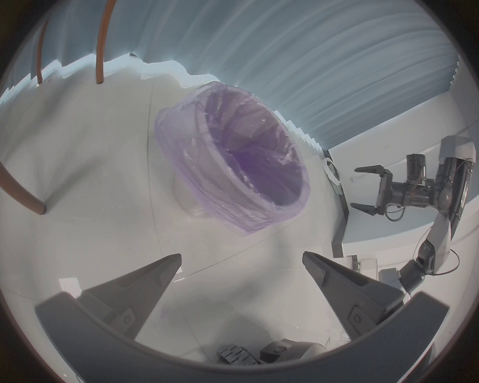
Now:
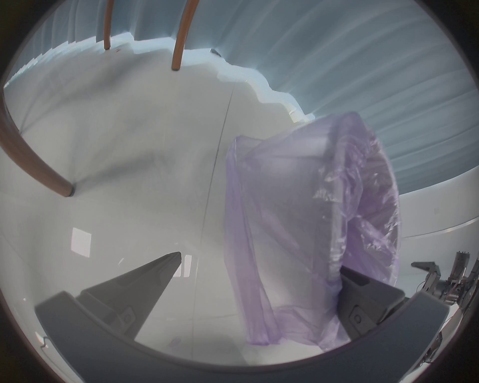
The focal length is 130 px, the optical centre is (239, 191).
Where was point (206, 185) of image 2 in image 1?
[144, 167]
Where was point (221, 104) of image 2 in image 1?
[145, 100]
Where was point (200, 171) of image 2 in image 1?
[137, 158]
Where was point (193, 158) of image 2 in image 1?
[129, 150]
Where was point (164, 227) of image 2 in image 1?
[120, 209]
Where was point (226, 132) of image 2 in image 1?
[153, 121]
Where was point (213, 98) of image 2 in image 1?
[137, 97]
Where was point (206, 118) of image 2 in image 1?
[133, 115]
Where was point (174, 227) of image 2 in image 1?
[128, 207]
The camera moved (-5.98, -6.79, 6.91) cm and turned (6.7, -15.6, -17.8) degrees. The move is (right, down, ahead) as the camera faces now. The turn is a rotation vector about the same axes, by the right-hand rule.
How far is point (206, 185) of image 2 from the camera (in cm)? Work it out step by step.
Match in image 1: (144, 167)
Lens distortion: too large to triangulate
Depth by eye ≈ 26.6 cm
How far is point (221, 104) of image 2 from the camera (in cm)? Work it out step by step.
Match in image 1: (145, 100)
Lens distortion: too large to triangulate
Depth by eye ≈ 33.5 cm
